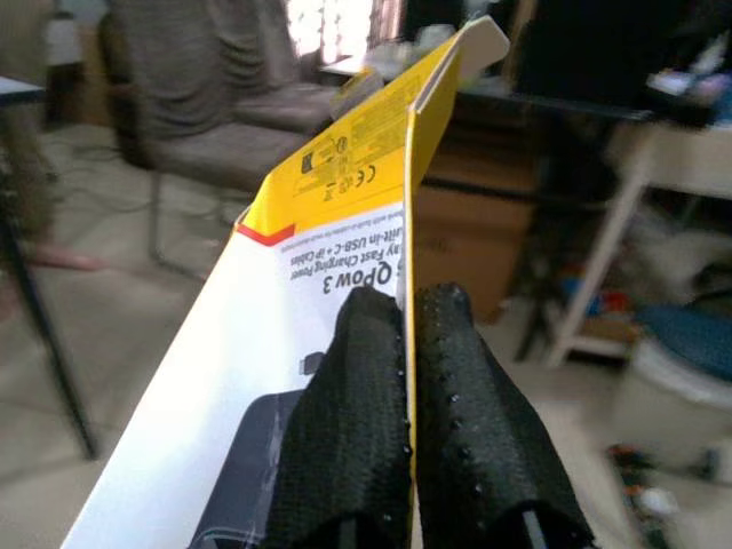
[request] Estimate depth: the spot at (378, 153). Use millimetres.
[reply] 134 mm
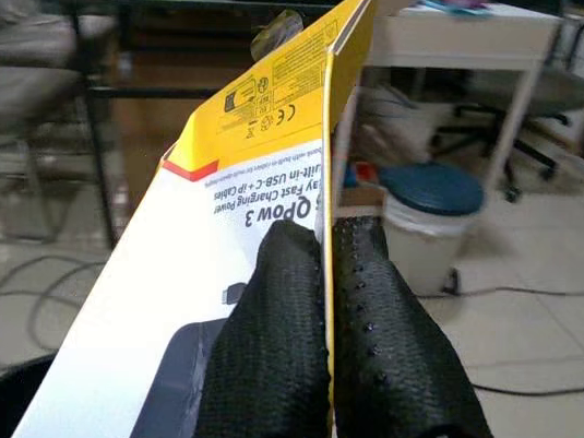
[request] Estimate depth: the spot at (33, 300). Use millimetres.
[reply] 1049 mm
